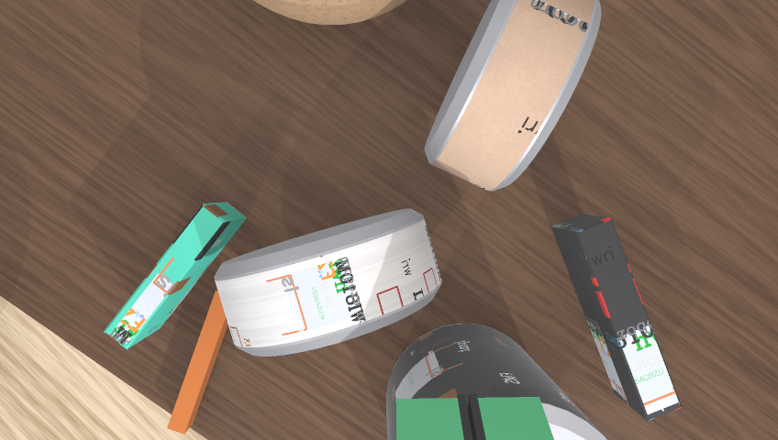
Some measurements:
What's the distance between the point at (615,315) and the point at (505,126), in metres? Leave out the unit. 0.10
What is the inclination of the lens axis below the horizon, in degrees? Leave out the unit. 87
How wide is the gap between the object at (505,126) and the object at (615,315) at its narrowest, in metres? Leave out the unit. 0.04
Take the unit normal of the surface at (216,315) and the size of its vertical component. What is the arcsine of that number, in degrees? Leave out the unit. 90
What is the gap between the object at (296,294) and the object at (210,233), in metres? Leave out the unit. 0.01
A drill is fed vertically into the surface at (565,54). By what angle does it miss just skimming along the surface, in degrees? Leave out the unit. 82
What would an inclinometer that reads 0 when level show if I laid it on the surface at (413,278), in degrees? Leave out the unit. 46
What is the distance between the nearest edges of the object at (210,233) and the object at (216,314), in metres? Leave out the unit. 0.01
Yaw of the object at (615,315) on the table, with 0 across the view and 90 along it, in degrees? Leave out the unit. 68
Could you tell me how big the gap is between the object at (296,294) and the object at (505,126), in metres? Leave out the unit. 0.02
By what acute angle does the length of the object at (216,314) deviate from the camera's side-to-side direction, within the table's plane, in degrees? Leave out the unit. 70
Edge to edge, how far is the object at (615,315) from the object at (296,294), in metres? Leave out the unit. 0.06
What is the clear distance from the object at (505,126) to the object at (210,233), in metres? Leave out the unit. 0.08
